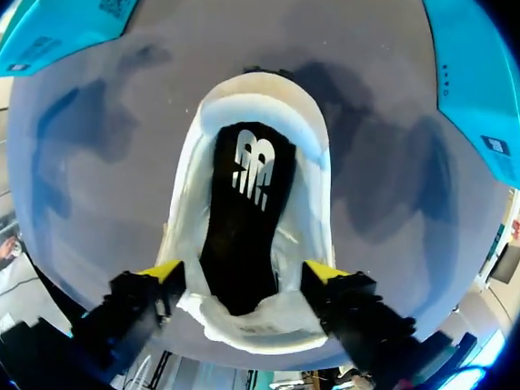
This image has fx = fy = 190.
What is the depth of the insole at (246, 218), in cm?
15.1
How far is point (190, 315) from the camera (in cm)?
26.5
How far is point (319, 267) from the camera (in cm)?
9.5
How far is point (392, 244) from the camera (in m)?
0.194
